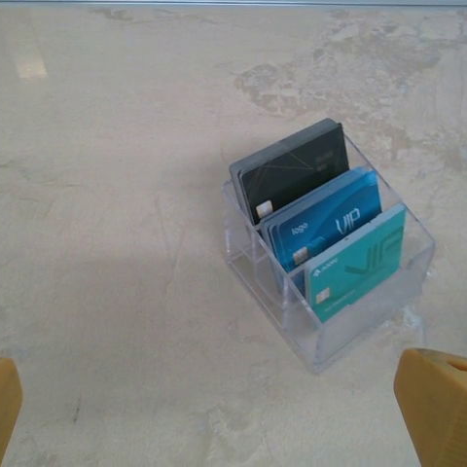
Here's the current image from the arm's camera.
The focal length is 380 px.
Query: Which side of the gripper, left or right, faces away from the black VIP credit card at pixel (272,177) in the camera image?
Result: Left.
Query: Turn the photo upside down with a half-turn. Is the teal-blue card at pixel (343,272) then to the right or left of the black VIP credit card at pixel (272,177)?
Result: Left.
